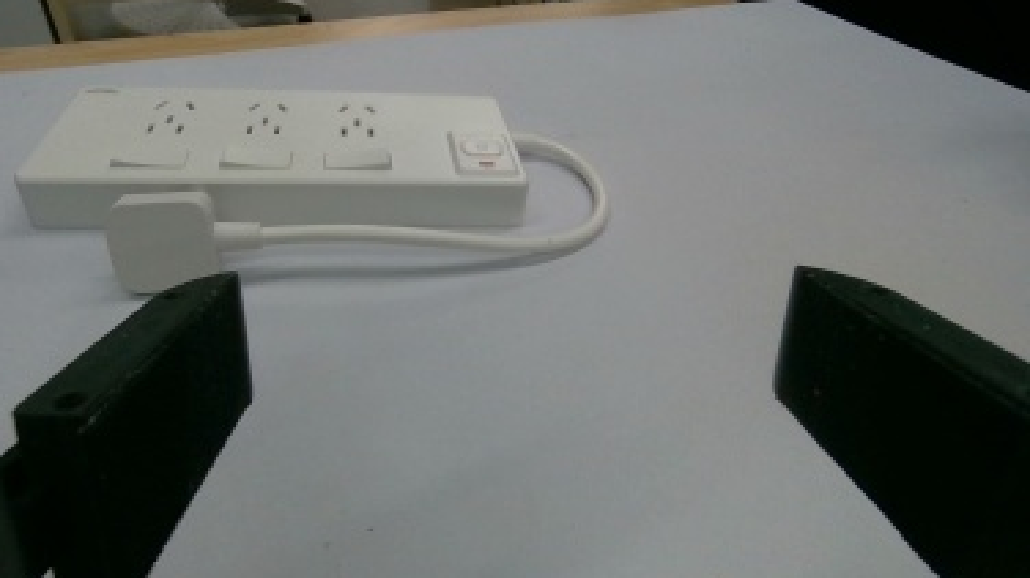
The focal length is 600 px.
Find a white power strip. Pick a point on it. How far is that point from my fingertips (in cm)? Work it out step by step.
Where the fingertips would meet: at (500, 300), depth: about 11.4 cm
White power strip: at (297, 157), depth: about 26.5 cm
Forward = object depth - fingertip depth = 26.5 - 11.4 = 15.1 cm
Right of the fingertips: about -7.8 cm
Down from the fingertips: about -5.4 cm
Total distance = sqrt(forward^2 + right^2 + down^2) = sqrt(15.1^2 + (-7.8)^2 + (-5.4)^2) = 17.8 cm
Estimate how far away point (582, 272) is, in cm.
26.3
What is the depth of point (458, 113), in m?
0.311
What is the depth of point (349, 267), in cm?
25.1
